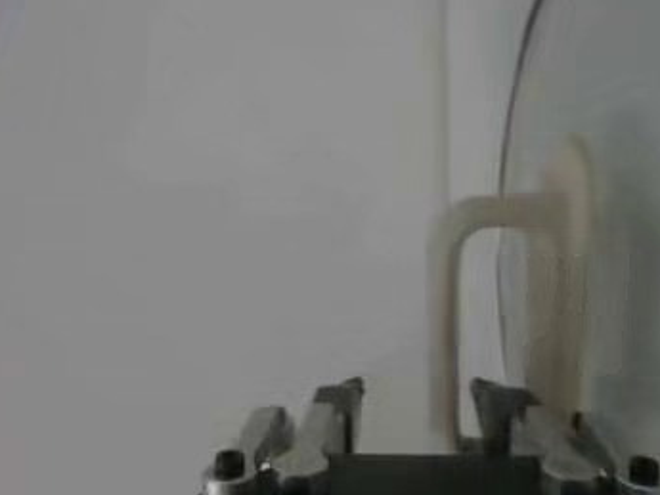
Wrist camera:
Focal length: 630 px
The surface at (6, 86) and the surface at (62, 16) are 62 mm apart.
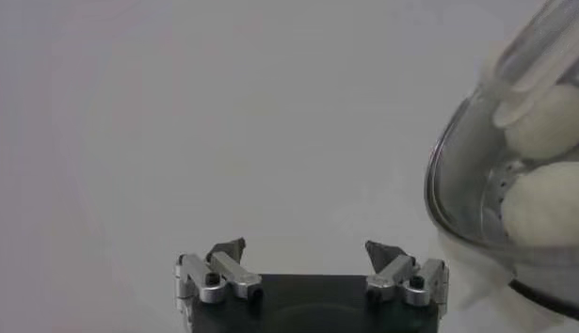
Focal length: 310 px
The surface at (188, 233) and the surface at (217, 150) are 181 mm apart.
